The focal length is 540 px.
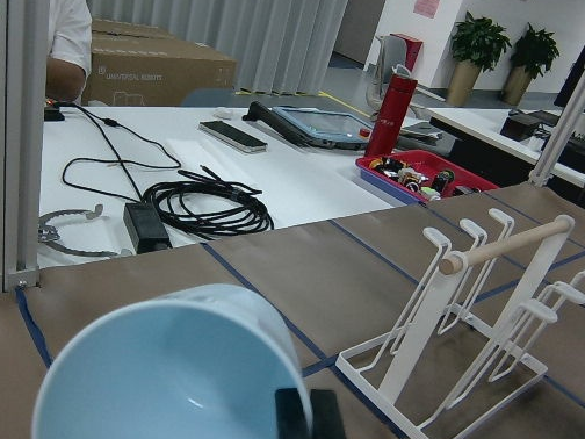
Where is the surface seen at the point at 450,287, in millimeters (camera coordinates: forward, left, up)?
(442, -129, -55)

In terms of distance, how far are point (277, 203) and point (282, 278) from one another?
377 mm

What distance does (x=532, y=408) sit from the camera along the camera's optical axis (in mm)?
577

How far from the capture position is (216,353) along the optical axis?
212mm

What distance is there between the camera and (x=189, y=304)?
0.152 meters

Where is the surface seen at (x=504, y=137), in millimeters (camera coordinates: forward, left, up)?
(2057, -794, 307)

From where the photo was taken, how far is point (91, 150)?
1030 millimetres

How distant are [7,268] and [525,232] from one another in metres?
0.493

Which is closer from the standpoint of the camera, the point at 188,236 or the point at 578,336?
the point at 578,336

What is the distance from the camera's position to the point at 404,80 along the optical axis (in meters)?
1.283

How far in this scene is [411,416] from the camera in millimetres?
518

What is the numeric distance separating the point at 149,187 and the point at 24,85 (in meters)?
0.503

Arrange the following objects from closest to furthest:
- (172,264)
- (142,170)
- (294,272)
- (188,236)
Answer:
(172,264), (294,272), (188,236), (142,170)

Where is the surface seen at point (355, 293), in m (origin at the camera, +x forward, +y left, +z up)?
(0.685, -0.080, -0.094)

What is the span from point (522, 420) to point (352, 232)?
36.4 cm

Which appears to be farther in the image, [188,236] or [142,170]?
[142,170]

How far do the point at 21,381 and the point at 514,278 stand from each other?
70.0 centimetres

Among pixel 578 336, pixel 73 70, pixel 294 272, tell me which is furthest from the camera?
pixel 73 70

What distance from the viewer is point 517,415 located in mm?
561

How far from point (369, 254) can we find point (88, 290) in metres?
0.401

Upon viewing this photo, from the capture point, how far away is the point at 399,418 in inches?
19.56

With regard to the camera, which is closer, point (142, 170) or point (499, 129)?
point (142, 170)

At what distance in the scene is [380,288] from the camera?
712 millimetres
